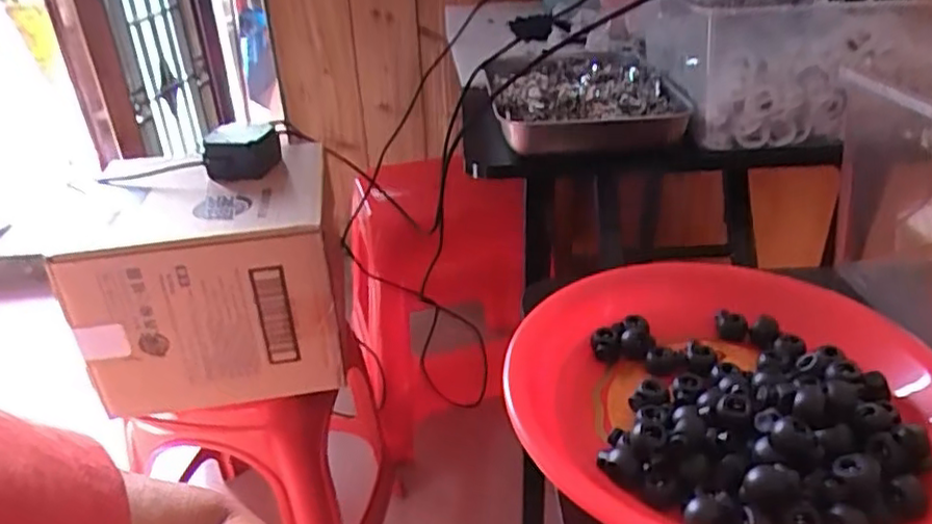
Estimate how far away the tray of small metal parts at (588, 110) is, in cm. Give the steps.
Endpoints: (492, 110), (690, 99)
Actual size ≈ 21.8 cm
Size in pixels = √((690 − 492)² + (110 − 99)²) = 198 px
Focal length ≈ 690 px
Depth = focal length × actual size ÷ size in pixels = 690 × 21.8 ÷ 198 = 76.0 cm
